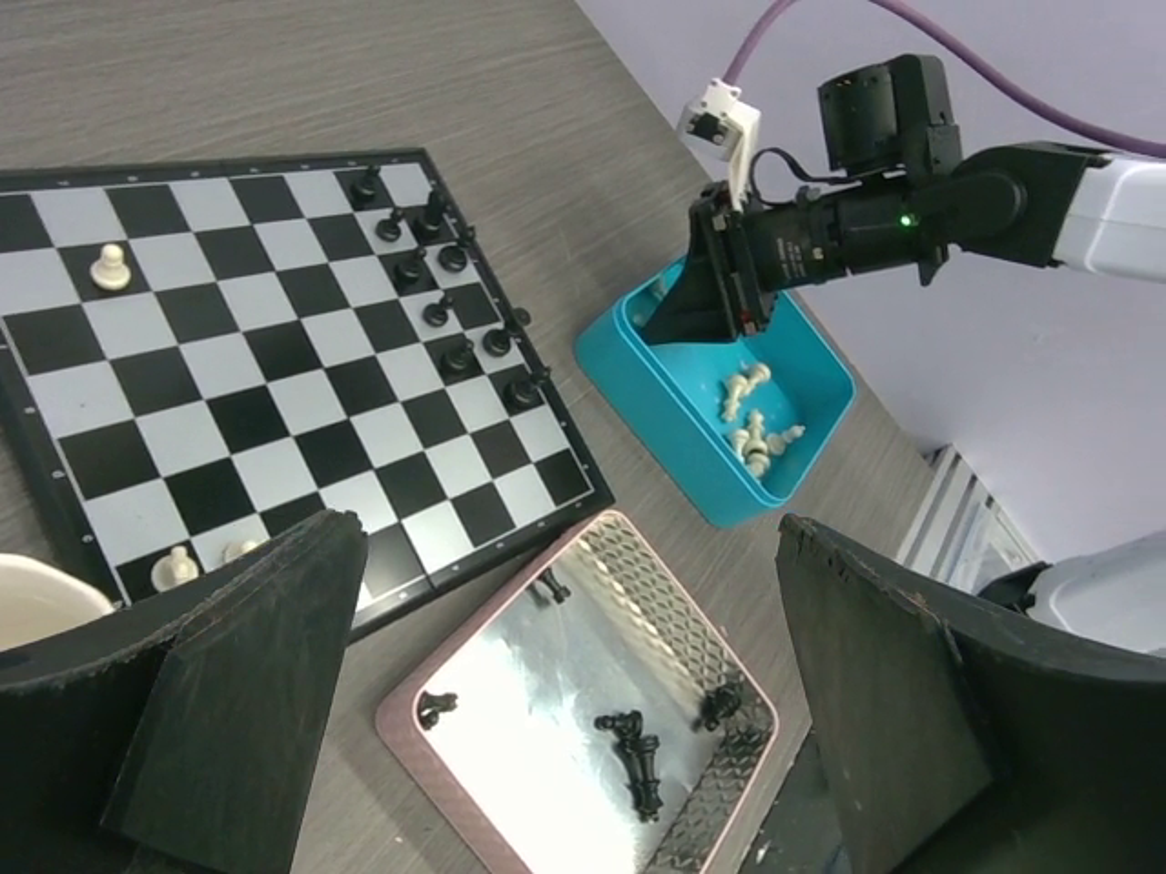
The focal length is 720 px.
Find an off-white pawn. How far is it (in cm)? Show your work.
Pixel: (112, 274)
Opposite edges: (102, 248), (116, 289)
Apparent size = √((116 − 102)² + (289 − 248)²) = 43 px
Physical size ≈ 2.1 cm
Distance from the camera = focal length × physical size / apparent size = 720 × 2.1 / 43 = 35.2 cm
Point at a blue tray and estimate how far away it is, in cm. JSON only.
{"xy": [665, 390], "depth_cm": 48.5}
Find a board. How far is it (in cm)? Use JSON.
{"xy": [261, 383], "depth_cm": 37.1}
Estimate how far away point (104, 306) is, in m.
0.344
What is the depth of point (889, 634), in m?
0.097
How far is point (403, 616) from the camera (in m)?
0.368
